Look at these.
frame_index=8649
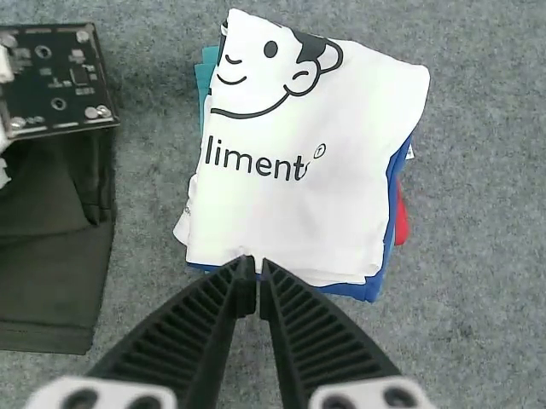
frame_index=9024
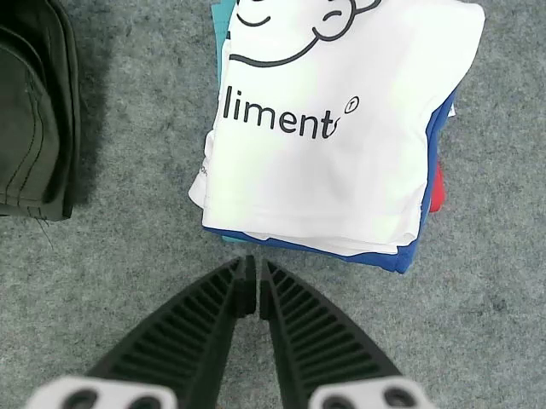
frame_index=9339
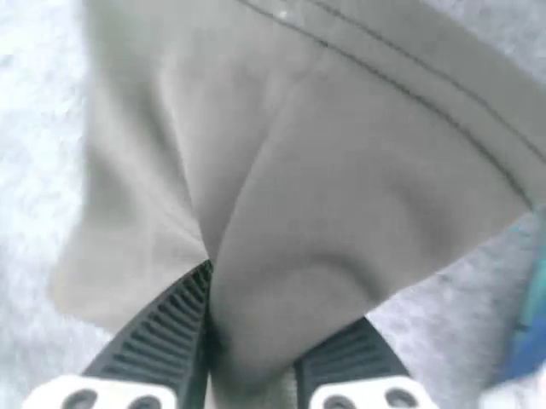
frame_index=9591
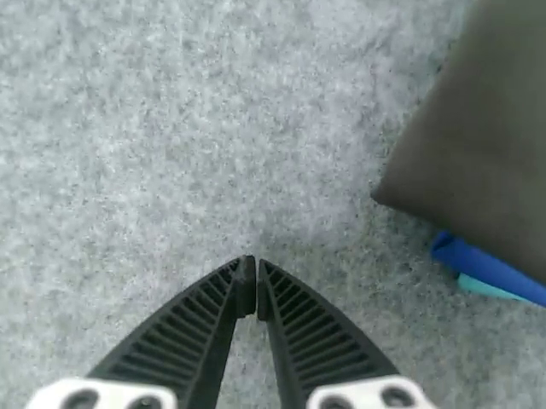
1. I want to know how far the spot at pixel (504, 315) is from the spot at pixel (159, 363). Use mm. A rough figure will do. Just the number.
130
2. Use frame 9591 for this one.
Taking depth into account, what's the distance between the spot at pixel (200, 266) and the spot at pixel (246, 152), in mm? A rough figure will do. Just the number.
48
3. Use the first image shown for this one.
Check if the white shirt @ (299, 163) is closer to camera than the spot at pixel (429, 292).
Yep
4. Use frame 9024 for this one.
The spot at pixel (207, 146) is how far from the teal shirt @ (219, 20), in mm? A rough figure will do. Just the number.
84
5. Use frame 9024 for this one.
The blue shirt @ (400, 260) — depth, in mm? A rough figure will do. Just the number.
238
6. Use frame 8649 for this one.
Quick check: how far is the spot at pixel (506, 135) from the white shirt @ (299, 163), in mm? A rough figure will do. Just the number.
248
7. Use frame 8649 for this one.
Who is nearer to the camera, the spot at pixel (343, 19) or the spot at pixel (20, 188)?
spot at pixel (20, 188)
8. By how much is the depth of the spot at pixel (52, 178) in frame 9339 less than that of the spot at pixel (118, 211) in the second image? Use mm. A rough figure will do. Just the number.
63
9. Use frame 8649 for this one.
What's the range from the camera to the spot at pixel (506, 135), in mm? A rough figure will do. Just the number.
382
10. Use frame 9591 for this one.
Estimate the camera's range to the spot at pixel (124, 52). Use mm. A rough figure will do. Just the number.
156
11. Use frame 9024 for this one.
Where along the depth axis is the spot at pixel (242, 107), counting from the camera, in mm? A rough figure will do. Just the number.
221
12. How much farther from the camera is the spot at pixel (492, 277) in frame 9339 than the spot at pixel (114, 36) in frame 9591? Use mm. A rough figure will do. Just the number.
34
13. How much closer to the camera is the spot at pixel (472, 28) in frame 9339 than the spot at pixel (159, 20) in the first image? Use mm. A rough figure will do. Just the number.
164
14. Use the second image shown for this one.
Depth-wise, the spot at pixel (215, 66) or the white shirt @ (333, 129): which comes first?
white shirt @ (333, 129)
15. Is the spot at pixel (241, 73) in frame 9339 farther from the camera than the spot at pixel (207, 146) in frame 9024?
Nope
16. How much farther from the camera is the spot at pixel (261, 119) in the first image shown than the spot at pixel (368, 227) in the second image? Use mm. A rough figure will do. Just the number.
35
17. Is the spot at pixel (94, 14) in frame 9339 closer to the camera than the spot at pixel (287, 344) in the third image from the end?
Nope
